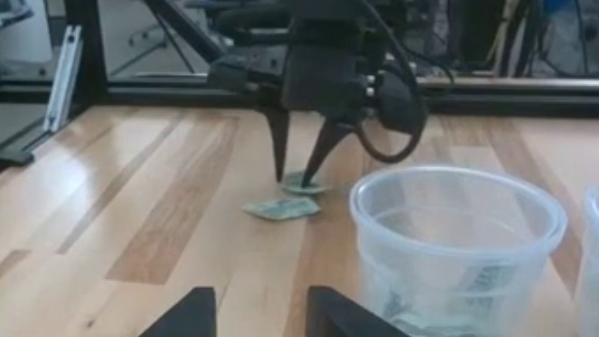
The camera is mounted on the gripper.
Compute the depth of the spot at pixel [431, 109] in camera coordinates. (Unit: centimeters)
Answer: 74.8 centimeters.
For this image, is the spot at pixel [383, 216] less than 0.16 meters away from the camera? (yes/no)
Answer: No.
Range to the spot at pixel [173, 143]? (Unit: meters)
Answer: 0.641 meters.
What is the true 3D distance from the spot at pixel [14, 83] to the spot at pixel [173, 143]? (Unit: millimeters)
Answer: 335 millimeters.
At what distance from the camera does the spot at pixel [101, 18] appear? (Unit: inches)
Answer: 29.3 inches.
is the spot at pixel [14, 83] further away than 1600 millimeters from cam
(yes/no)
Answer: No.
